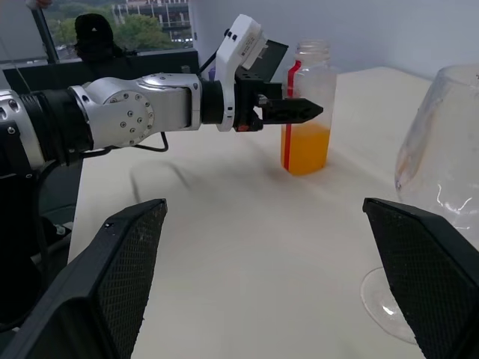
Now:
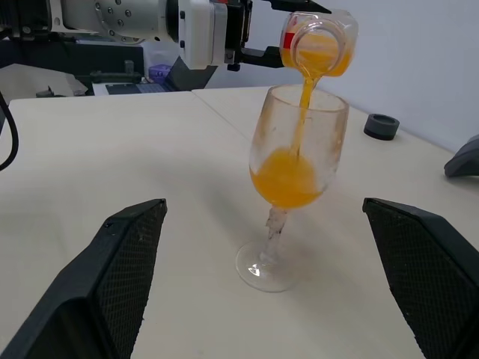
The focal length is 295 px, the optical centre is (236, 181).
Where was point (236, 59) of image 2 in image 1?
moved
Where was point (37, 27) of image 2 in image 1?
moved
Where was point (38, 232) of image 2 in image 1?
hidden
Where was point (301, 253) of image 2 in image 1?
hidden
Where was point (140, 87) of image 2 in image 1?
hidden
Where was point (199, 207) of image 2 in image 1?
[292, 219]
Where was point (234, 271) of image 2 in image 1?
[351, 301]
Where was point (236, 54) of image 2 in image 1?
moved
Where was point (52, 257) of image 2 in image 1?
hidden
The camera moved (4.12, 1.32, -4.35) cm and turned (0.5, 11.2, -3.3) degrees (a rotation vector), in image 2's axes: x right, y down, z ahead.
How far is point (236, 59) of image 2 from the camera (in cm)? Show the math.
Same point in image 1: it moved, so can't triangulate
Depth ~ 26.6 cm
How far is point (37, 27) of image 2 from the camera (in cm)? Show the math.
Same point in image 1: it moved, so can't triangulate
Depth ~ 27.4 cm
